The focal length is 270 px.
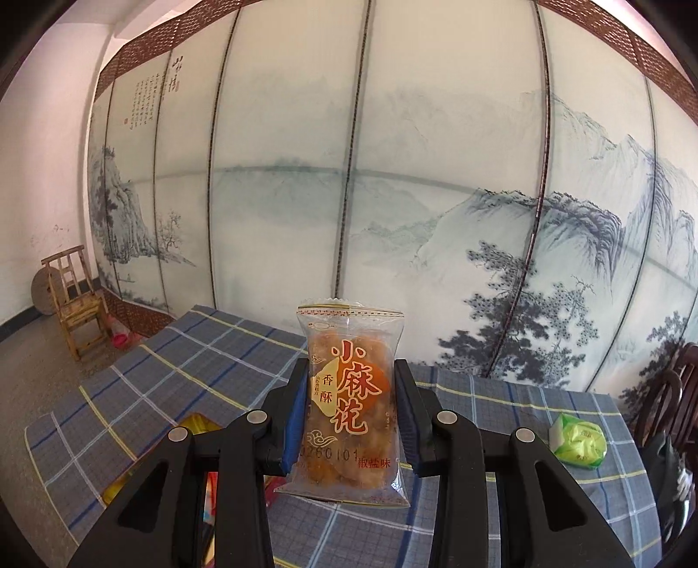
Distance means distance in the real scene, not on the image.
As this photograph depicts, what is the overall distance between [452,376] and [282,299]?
564mm

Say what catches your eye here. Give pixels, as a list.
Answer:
- clear orange snack packet [351,393]
- green wrapped snack [577,441]

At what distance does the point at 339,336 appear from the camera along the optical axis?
0.401ft

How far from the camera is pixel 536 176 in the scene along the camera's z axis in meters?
0.493

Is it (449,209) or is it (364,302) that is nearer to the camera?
(449,209)

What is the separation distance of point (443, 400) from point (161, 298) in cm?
141.1

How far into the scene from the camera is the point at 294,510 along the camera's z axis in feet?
0.904

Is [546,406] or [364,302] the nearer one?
[546,406]

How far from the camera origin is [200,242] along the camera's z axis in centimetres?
89.0

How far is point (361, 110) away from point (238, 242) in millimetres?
558

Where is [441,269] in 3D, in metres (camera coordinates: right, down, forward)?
(0.235, -0.068, 0.665)

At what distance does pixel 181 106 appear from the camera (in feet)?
2.355

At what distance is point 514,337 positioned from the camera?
25.97 inches

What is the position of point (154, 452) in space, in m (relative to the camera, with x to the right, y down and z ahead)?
(-0.056, 0.045, 0.052)

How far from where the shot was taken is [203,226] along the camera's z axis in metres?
0.854

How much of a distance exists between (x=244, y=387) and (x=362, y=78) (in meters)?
0.794

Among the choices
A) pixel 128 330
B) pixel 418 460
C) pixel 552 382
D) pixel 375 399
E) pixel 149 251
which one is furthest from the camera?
pixel 128 330

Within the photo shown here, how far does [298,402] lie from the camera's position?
89 millimetres
